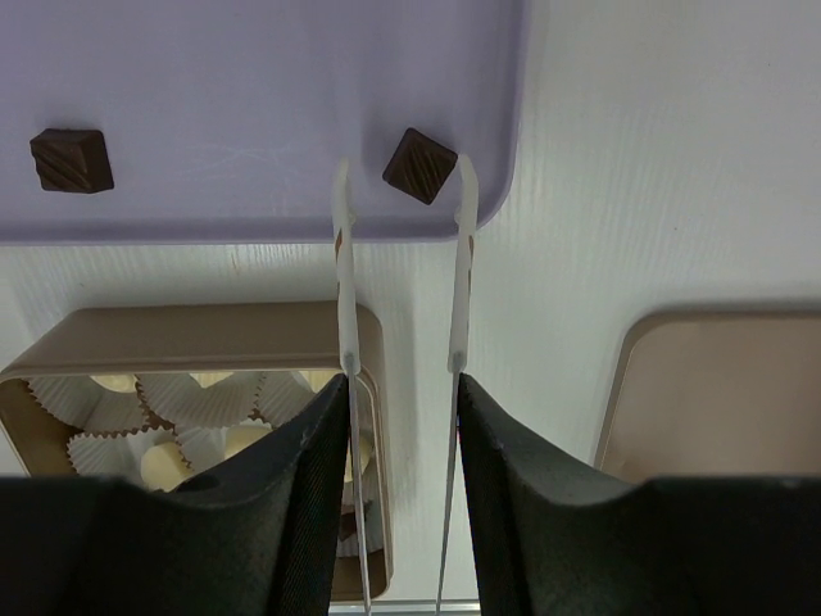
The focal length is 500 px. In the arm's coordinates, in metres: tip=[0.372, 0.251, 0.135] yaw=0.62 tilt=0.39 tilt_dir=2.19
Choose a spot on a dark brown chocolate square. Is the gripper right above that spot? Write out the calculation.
Dark brown chocolate square: pixel (420, 166)
Spot straight below the gripper: (403, 245)
Error right in the image ≈ 0.008 m
Error up in the image ≈ 0.041 m
Image right, in the arm's axes = (cos(yaw), sin(yaw)) = (cos(0.62), sin(0.62)) = (0.814, 0.581)
Image up, in the arm's axes = (-sin(yaw), cos(yaw)) = (-0.581, 0.814)
Move = error right × image right + error up × image up = 0.008 × (0.814, 0.581) + 0.041 × (-0.581, 0.814) = (-0.017, 0.038) m
Goal = tip + move = (0.372, 0.251) + (-0.017, 0.038) = (0.355, 0.289) m
Length of the move = √((-0.017)² + 0.038²) = 0.042 m
Lined up (within 0.02 m)? 0.042 ≥ 0.02, so no
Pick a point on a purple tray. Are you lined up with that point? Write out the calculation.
Purple tray: pixel (228, 105)
Spot straight below the gripper: (403, 245)
Error right in the image ≈ -0.078 m
Error up in the image ≈ 0.066 m
Image right, in the arm's axes = (cos(yaw), sin(yaw)) = (cos(0.62), sin(0.62)) = (0.814, 0.581)
Image up, in the arm's axes = (-sin(yaw), cos(yaw)) = (-0.581, 0.814)
Move = error right × image right + error up × image up = -0.078 × (0.814, 0.581) + 0.066 × (-0.581, 0.814) = (-0.102, 0.008) m
Goal = tip + move = (0.372, 0.251) + (-0.102, 0.008) = (0.270, 0.259) m
Length of the move = √((-0.102)² + 0.008²) = 0.102 m
Lined up (within 0.02 m)? 0.102 ≥ 0.02, so no
